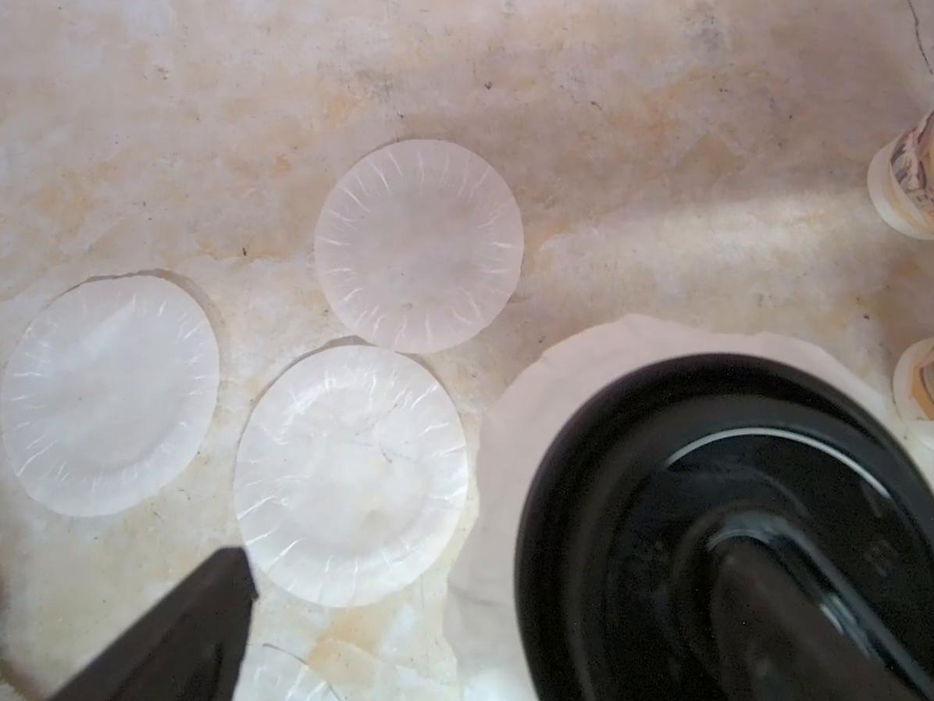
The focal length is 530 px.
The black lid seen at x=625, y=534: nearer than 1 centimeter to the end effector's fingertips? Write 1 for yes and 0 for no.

0

